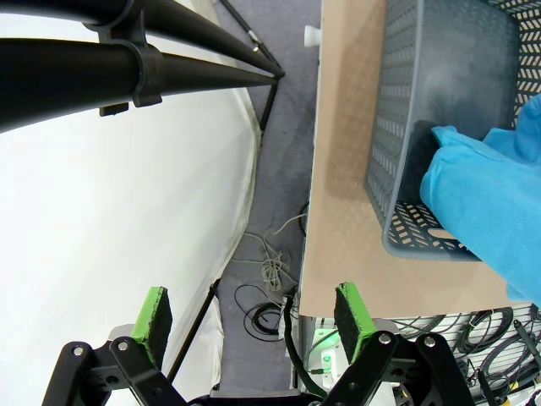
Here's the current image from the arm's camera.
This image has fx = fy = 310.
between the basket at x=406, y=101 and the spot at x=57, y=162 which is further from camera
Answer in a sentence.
Between the basket at x=406, y=101 and the spot at x=57, y=162, the one lying at greater depth is the spot at x=57, y=162.
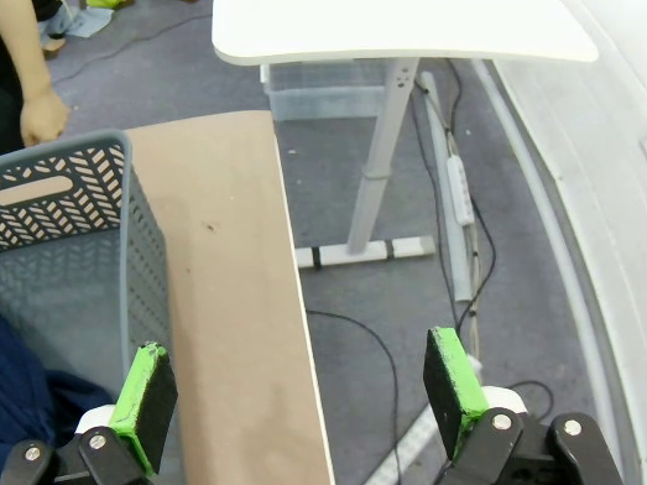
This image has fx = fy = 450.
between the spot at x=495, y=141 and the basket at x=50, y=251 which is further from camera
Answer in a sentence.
Between the spot at x=495, y=141 and the basket at x=50, y=251, the one lying at greater depth is the spot at x=495, y=141.
